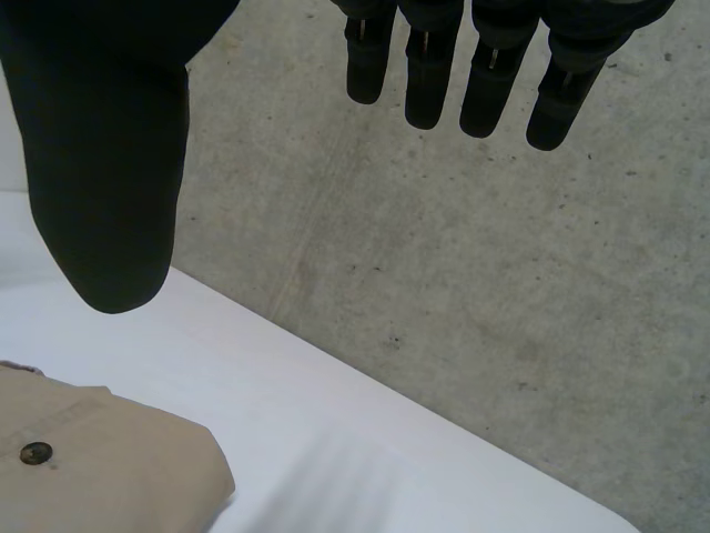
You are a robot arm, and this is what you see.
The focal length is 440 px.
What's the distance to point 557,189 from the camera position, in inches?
~24.4in
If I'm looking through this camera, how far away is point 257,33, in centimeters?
~72.4cm
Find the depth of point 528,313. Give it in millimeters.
~647mm
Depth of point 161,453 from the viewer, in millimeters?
~335mm
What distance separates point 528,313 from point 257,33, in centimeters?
~62.5cm
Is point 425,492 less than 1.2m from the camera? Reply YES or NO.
YES
